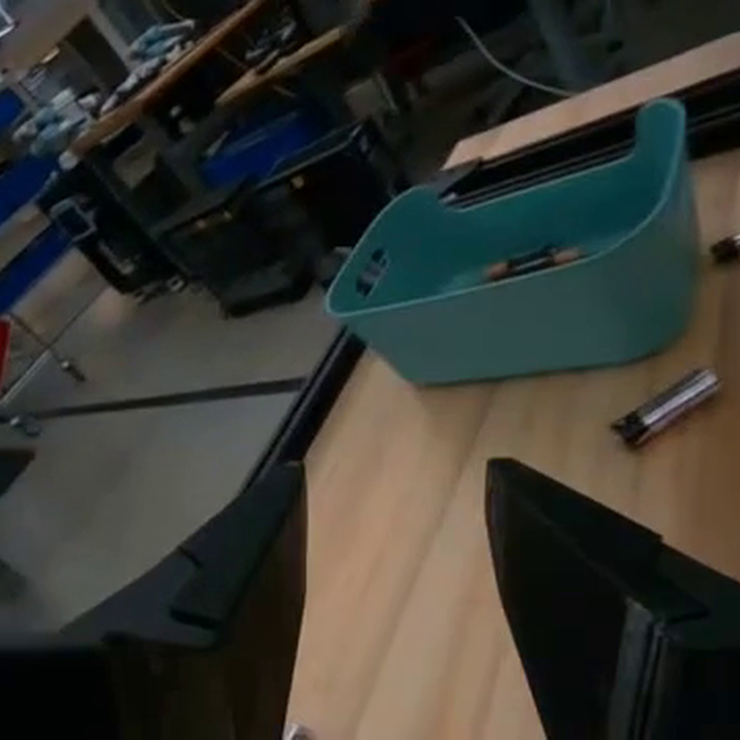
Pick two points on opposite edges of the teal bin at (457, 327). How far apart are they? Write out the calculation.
True size ≈ 18.6 cm
Edge pixels: (357, 335), (693, 212)
Apparent size = √((693 − 357)² + (335 − 212)²) = 358 px
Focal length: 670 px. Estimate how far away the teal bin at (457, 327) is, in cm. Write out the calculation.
Depth = focal length × true size ÷ apparent size = 670 × 18.6 ÷ 358 = 34.8 cm
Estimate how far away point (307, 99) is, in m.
3.168
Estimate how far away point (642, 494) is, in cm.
28.7
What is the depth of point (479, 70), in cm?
326.6
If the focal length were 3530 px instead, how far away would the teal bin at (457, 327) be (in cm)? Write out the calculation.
Depth = focal length × true size ÷ apparent size = 3530 × 18.6 ÷ 358 = 183.4 cm
